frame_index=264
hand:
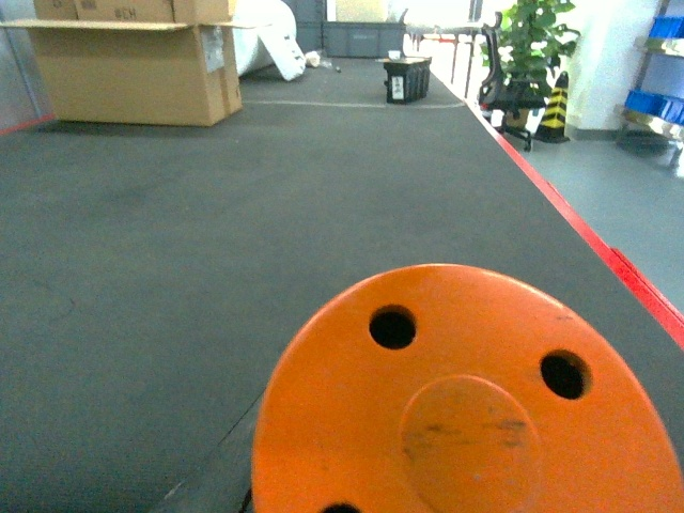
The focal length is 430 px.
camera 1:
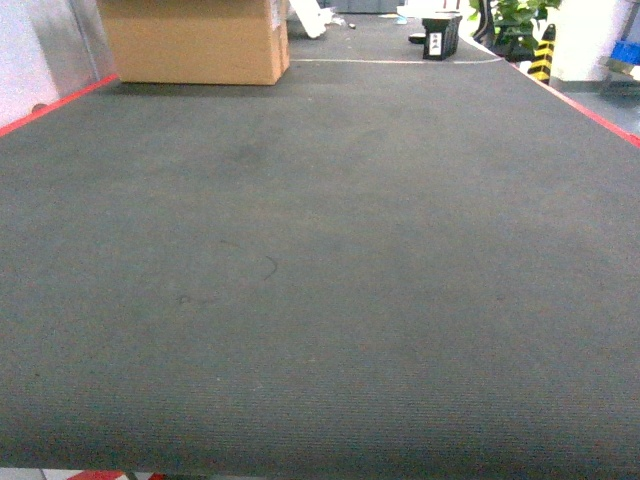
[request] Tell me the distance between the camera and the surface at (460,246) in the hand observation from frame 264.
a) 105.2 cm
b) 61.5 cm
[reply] b
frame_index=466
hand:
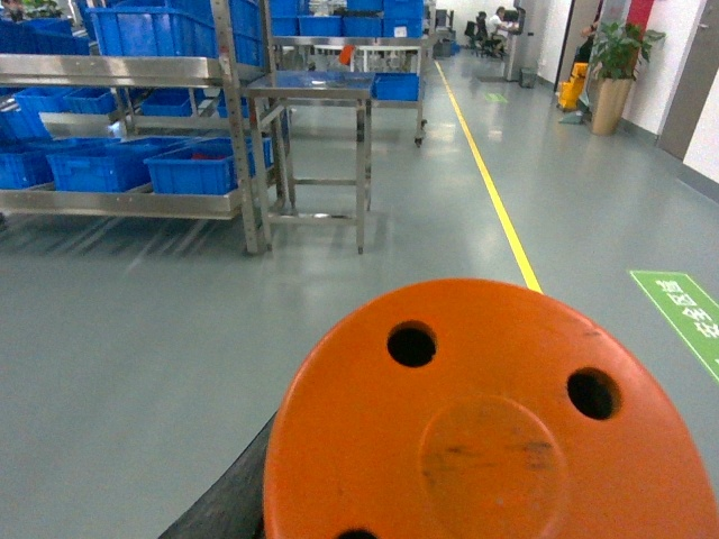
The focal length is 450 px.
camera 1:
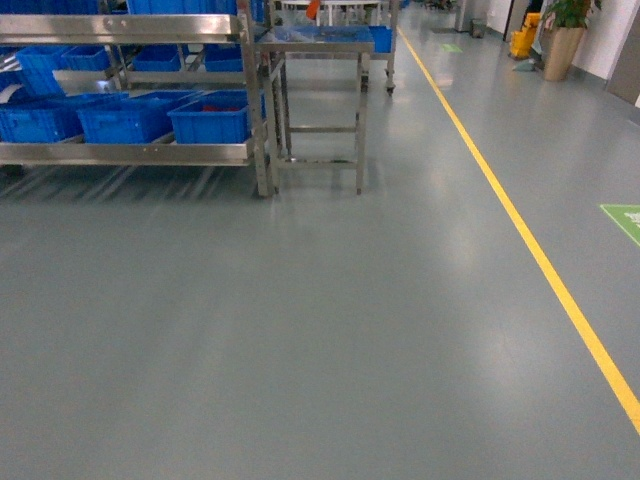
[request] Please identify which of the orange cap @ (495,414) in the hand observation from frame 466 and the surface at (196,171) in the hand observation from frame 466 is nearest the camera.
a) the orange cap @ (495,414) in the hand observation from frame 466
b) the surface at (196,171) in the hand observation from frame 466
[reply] a
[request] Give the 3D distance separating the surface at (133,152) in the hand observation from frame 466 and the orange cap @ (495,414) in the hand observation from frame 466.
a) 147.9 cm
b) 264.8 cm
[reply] b
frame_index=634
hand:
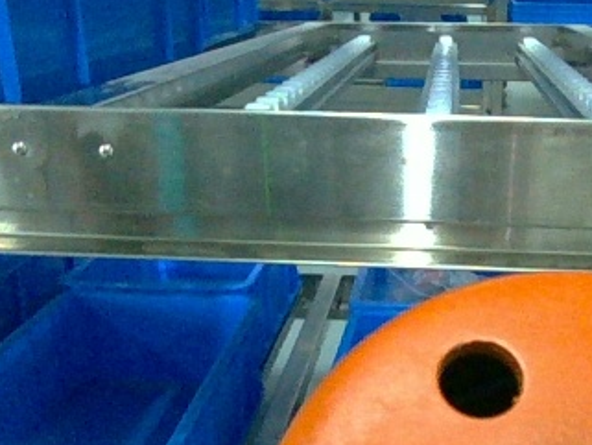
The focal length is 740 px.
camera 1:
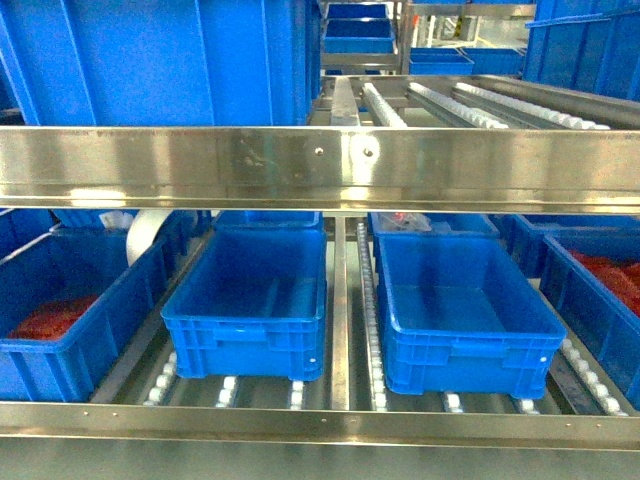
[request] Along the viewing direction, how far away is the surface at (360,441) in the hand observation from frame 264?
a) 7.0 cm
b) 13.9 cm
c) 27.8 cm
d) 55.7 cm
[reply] a
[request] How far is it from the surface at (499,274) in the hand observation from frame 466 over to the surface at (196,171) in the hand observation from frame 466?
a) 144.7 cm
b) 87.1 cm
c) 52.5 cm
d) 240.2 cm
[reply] a
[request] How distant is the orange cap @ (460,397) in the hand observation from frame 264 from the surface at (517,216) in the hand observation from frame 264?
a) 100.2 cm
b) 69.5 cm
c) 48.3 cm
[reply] b
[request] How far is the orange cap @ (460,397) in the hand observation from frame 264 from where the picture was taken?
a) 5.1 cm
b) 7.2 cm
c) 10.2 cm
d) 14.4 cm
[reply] b
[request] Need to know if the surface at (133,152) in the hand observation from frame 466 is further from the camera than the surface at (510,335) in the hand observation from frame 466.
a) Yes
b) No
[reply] a
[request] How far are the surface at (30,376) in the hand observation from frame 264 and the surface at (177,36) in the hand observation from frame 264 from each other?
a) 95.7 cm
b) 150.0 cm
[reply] a
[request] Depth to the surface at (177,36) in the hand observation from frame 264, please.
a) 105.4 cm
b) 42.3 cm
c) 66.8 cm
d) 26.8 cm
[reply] a
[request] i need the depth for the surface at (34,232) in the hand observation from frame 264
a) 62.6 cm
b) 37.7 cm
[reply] a
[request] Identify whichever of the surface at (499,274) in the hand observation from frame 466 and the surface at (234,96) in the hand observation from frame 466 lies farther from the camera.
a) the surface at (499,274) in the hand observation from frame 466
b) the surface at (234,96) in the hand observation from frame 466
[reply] a
